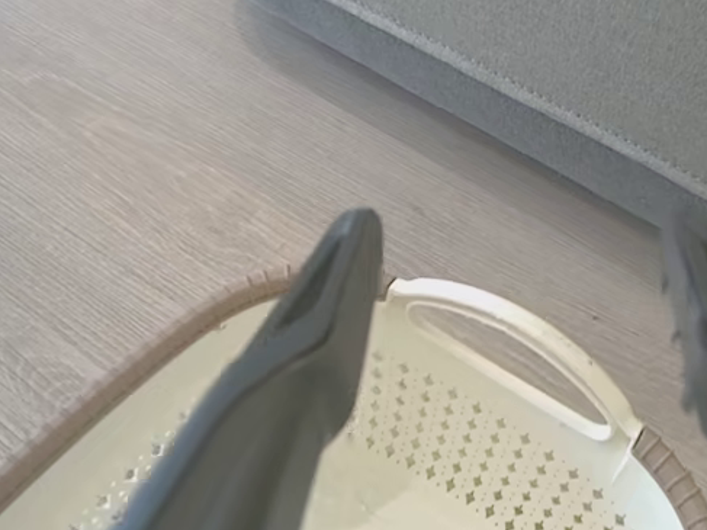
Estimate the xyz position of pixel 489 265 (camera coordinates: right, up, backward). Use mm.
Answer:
(91, -1, -486)

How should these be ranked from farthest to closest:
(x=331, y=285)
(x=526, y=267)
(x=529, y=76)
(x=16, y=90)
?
(x=16, y=90)
(x=526, y=267)
(x=529, y=76)
(x=331, y=285)

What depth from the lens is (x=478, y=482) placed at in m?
0.372

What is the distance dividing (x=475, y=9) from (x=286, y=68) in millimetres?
235

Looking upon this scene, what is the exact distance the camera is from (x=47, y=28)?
61.0cm

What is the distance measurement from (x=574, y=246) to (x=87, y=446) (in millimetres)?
324

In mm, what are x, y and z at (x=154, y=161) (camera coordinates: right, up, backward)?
(-134, 73, -536)

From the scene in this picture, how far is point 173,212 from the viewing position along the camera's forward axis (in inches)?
20.15

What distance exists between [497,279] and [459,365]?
0.180 metres

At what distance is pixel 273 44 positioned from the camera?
60.6 centimetres

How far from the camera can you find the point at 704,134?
34.2 centimetres

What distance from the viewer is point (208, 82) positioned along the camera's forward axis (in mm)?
579

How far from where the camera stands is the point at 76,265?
19.30 inches

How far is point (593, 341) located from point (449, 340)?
18.7cm

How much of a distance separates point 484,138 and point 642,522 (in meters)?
0.335

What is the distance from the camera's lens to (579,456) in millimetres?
293

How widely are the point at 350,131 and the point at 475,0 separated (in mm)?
189

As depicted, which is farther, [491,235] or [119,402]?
[491,235]

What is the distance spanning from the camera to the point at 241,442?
0.252 feet

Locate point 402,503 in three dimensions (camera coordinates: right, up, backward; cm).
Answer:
(2.7, -12.1, -39.5)

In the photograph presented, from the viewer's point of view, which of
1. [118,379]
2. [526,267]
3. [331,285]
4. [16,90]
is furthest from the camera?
[16,90]

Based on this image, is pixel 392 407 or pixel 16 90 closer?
pixel 392 407

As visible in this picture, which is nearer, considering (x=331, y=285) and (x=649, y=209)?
(x=331, y=285)
